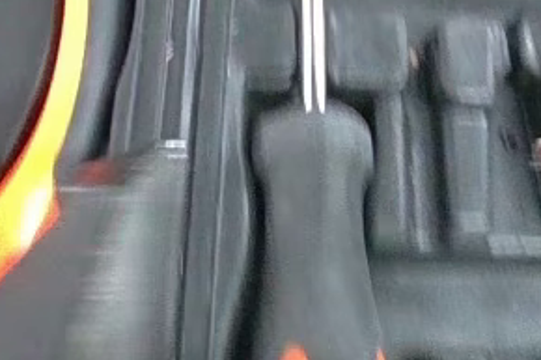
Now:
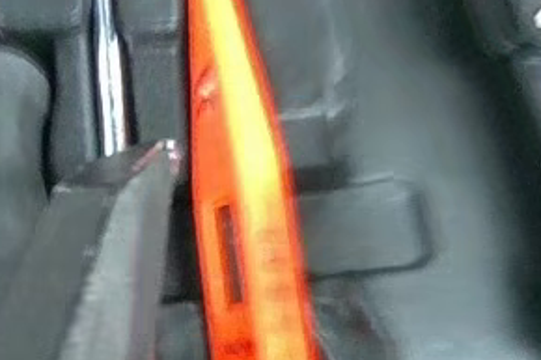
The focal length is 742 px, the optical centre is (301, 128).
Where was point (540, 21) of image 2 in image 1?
out of view
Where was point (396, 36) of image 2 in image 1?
out of view
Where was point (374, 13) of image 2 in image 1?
out of view
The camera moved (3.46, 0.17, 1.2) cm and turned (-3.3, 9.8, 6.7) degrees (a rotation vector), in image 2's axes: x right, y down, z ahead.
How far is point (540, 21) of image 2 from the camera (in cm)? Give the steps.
In image 1: out of view, so can't triangulate
Depth ≈ 14.9 cm
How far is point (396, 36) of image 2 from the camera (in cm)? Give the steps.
In image 1: out of view, so can't triangulate
Depth ≈ 16.6 cm
